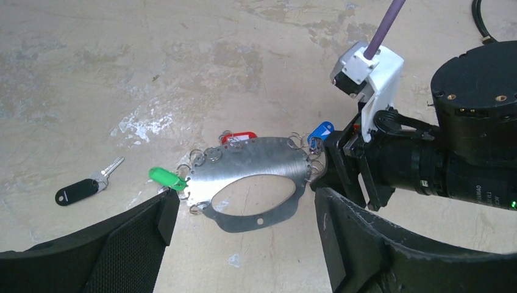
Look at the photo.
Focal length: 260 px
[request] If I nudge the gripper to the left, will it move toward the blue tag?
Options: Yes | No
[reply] No
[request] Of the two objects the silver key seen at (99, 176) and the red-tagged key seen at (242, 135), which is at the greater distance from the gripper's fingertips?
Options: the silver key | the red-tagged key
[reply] the silver key
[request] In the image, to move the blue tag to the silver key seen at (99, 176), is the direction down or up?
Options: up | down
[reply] down
